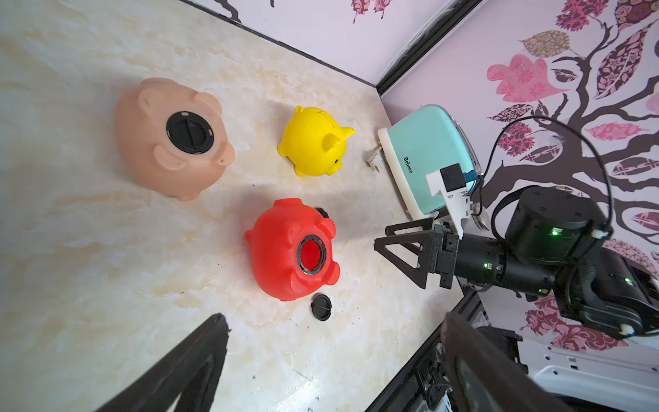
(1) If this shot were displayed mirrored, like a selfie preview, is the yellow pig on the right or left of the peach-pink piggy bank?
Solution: left
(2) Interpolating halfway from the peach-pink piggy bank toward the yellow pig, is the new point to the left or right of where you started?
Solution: right
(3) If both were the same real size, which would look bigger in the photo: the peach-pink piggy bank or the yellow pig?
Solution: the peach-pink piggy bank
